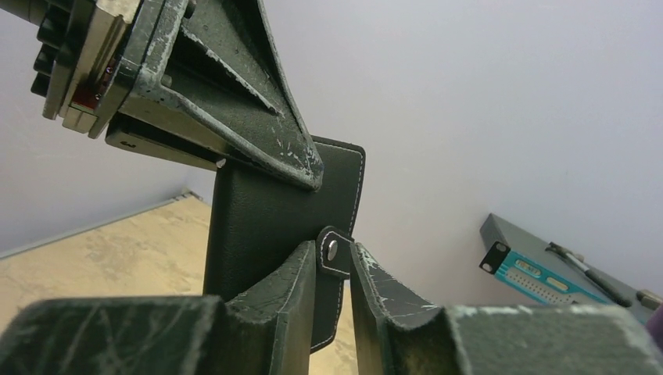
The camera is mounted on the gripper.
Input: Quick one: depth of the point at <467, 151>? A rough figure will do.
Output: 68 centimeters
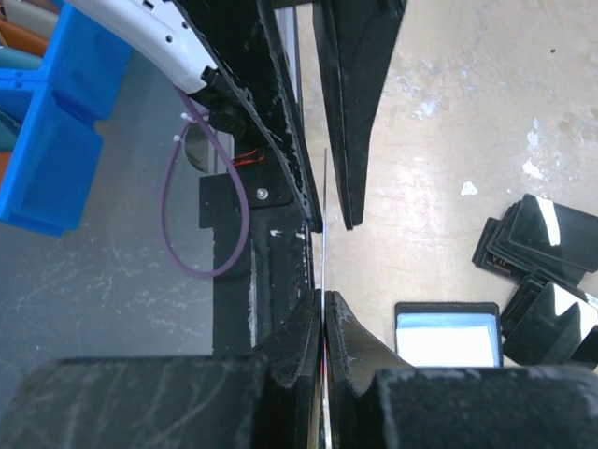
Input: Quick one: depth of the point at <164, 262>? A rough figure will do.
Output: 49 centimeters
